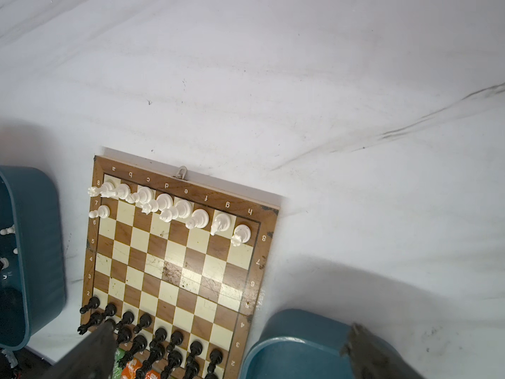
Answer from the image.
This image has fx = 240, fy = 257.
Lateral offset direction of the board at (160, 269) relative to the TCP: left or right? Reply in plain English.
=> For the board at (160, 269), it's left.
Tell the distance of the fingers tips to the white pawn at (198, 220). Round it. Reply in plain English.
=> The fingertips are 16 cm from the white pawn at (198, 220).
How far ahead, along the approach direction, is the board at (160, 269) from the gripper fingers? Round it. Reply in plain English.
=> Approx. 17 cm.
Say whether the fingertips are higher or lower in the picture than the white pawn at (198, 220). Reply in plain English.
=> The fingertips are lower in the picture.
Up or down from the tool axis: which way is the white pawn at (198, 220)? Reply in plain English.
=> For pointing at the white pawn at (198, 220), the required vertical shift in the gripper frame is down.
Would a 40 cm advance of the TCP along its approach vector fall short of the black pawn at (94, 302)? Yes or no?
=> no
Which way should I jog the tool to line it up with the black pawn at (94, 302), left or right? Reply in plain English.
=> It's left for the black pawn at (94, 302).
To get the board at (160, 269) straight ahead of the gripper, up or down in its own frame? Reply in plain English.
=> For pointing at the board at (160, 269), the required vertical shift in the gripper's own frame is down.
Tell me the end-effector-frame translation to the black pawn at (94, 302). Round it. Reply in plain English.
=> The hand-frame displacement from the fingertips to the black pawn at (94, 302) is 19 cm to the left, 18 cm down and 18 cm forward.
